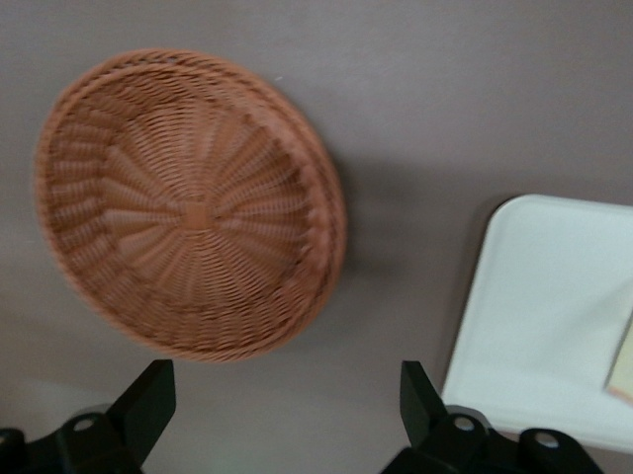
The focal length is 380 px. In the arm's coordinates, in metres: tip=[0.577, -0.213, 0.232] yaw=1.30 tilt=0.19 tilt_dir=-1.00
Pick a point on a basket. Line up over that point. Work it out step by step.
Basket: at (192, 211)
Going straight down, the gripper lands at: (330, 240)
Gap right in the image ≈ -0.143 m
Gap up in the image ≈ 0.012 m
Image right, in the arm's axes = (cos(yaw), sin(yaw)) = (cos(1.30), sin(1.30)) = (0.267, 0.964)
Image up, in the arm's axes = (-sin(yaw), cos(yaw)) = (-0.964, 0.267)
Move = gap right × image right + gap up × image up = -0.143 × (0.267, 0.964) + 0.012 × (-0.964, 0.267) = (-0.050, -0.135) m
Target = tip + move = (0.577, -0.213) + (-0.050, -0.135) = (0.527, -0.348) m
Distance to move = √((-0.050)² + (-0.135)²) = 0.144 m
Lined up before the move (within 0.02 m)? 0.144 ≥ 0.02, so no
